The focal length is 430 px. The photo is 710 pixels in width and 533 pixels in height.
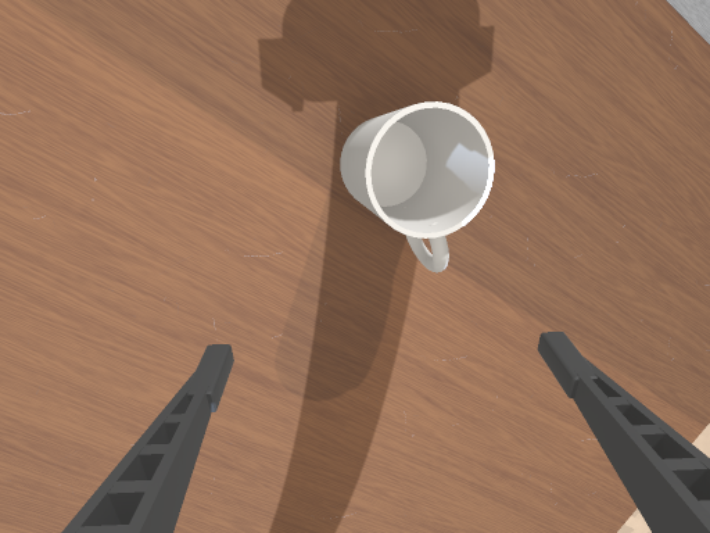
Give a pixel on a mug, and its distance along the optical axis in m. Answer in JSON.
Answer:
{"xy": [420, 172], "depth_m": 0.340}

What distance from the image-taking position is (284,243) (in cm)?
34.3

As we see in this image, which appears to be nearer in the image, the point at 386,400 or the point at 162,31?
the point at 162,31

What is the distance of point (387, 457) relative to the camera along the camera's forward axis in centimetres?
41.5

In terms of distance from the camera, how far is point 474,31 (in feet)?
1.054

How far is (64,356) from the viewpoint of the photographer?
0.341m

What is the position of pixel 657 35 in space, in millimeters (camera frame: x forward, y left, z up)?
(343, -244, 186)

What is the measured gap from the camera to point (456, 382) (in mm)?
403

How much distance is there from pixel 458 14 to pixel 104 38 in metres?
0.250

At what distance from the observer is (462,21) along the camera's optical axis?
318mm

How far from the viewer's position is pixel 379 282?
0.364 meters

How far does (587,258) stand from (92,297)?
422 mm

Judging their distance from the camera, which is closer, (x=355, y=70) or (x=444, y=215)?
(x=444, y=215)

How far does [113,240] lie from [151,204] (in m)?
0.041

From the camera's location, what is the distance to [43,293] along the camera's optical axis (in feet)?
1.068

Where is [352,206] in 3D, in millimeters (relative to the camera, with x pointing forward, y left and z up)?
(343, 2, 49)

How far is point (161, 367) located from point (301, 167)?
203 millimetres

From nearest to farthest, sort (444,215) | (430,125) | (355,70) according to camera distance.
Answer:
(444,215), (430,125), (355,70)
